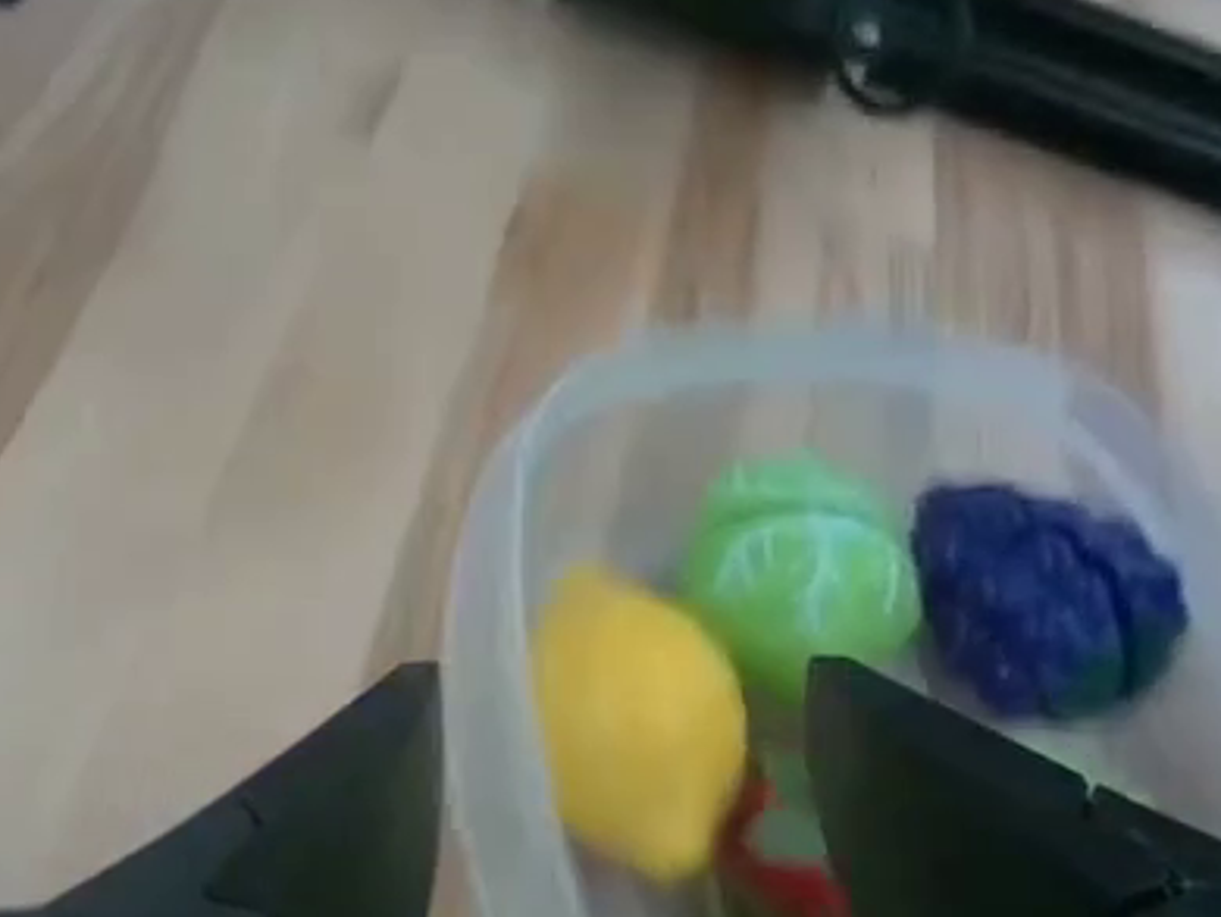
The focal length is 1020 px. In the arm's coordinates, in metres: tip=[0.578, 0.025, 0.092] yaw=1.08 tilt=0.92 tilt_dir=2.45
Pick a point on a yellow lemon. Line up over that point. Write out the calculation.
Yellow lemon: pixel (633, 674)
Where the gripper would land: (447, 885)
Error right in the image ≈ 0.023 m
Error up in the image ≈ 0.028 m
Image right, in the arm's axes = (cos(yaw), sin(yaw)) = (cos(1.08), sin(1.08)) = (0.471, 0.882)
Image up, in the arm's axes = (-sin(yaw), cos(yaw)) = (-0.882, 0.471)
Move = error right × image right + error up × image up = 0.023 × (0.471, 0.882) + 0.028 × (-0.882, 0.471) = (-0.014, 0.033) m
Goal = tip + move = (0.578, 0.025) + (-0.014, 0.033) = (0.564, 0.058) m
Length of the move = √((-0.014)² + 0.033²) = 0.036 m
Already lined up (within 0.02 m)? 0.036 ≥ 0.02, so no
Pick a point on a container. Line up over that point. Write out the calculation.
Container: pixel (918, 408)
Where the gripper would land: (447, 885)
Error right in the image ≈ 0.127 m
Error up in the image ≈ 0.134 m
Image right, in the arm's axes = (cos(yaw), sin(yaw)) = (cos(1.08), sin(1.08)) = (0.471, 0.882)
Image up, in the arm's axes = (-sin(yaw), cos(yaw)) = (-0.882, 0.471)
Move = error right × image right + error up × image up = 0.127 × (0.471, 0.882) + 0.134 × (-0.882, 0.471) = (-0.058, 0.175) m
Goal = tip + move = (0.578, 0.025) + (-0.058, 0.175) = (0.520, 0.200) m
Length of the move = √((-0.058)² + 0.175²) = 0.184 m
Already lined up (within 0.02 m)? 0.184 ≥ 0.02, so no
